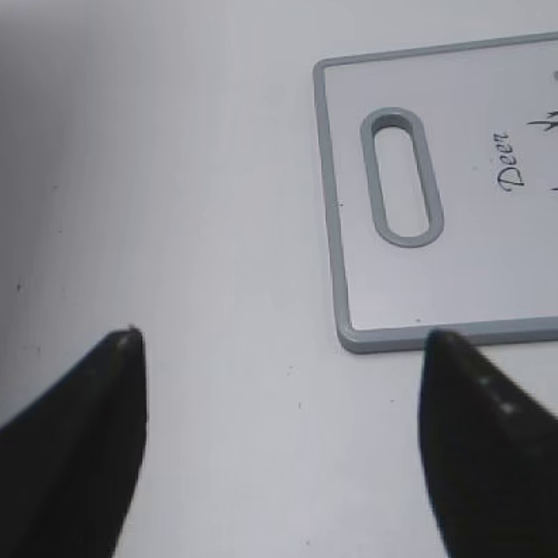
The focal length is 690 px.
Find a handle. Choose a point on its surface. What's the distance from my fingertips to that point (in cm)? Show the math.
Where the fingertips would meet: at (278, 378), depth ≈ 12.0 cm
Handle: at (392, 117), depth ≈ 44.8 cm
Forward = object depth - fingertip depth = 44.8 - 12.0 = 32.8 cm
Right of the fingertips ≈ 8.0 cm
Down from the fingertips ≈ -8.2 cm
Straight-line distance = √(forward² + right² + down²) = √(32.8² + 8.0² + (-8.2)²) = 34.7 cm
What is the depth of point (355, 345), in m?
0.352
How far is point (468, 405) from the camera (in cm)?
9.4
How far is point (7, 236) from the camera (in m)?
0.429
